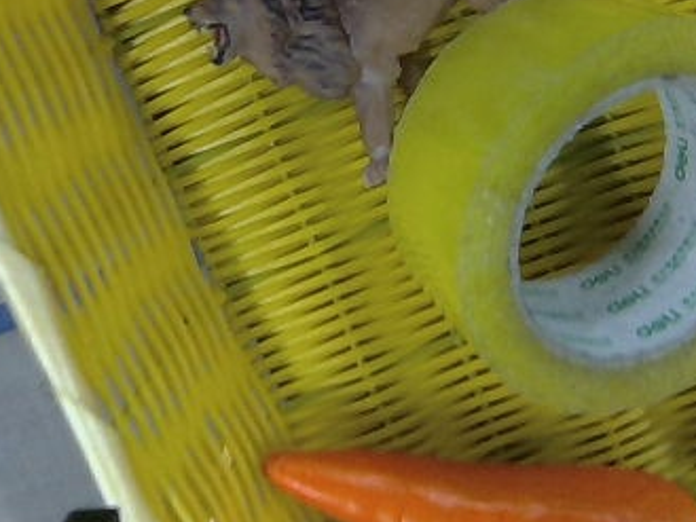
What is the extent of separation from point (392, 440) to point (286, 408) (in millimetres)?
37

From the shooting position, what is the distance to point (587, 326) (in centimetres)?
28.6

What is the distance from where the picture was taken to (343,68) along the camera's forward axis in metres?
0.271

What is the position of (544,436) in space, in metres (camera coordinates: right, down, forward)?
(0.067, 0.059, 0.341)

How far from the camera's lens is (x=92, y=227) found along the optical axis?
0.276 metres

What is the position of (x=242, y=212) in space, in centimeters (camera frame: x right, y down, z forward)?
(-3.4, -1.6, 31.3)

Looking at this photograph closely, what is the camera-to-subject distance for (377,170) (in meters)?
0.281

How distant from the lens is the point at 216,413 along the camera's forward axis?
0.306 metres

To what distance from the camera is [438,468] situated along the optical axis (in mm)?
321

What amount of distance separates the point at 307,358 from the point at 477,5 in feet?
0.421

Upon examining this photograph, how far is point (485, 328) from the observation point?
0.830 feet

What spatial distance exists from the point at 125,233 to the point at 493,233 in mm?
111

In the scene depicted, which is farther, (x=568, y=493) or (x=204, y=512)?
(x=568, y=493)

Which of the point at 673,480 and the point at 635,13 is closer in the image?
the point at 635,13

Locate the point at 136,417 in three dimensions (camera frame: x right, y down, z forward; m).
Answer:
(-0.059, 0.043, 0.277)

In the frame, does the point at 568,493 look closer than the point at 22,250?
No

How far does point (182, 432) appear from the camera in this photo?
292mm

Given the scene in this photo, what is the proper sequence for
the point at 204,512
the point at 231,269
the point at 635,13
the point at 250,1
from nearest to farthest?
1. the point at 635,13
2. the point at 250,1
3. the point at 204,512
4. the point at 231,269

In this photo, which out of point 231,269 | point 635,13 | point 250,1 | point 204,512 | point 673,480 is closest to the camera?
point 635,13

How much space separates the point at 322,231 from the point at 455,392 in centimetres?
7.2

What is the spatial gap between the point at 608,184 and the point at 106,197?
158mm

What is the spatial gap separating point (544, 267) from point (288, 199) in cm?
8.7

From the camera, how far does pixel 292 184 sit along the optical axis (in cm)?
31.0
